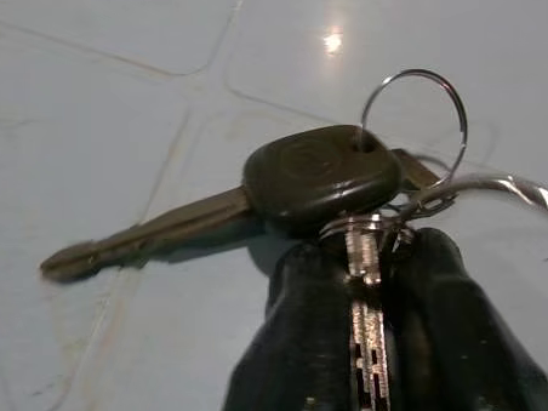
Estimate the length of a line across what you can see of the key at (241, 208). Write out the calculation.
True size ≈ 7.7 cm
Edges: (66, 281), (385, 149)
Apparent size = √((385 − 66)² + (281 − 149)²) = 345 px
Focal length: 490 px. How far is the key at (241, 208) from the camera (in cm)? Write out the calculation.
Distance from the camera = focal length × true size / apparent size = 490 × 7.7 / 345 = 10.9 cm
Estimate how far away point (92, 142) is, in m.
0.12
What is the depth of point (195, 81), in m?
0.14
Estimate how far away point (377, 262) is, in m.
0.10
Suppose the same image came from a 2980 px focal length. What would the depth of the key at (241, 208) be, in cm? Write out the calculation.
Distance from the camera = focal length × true size / apparent size = 2980 × 7.7 / 345 = 66.5 cm
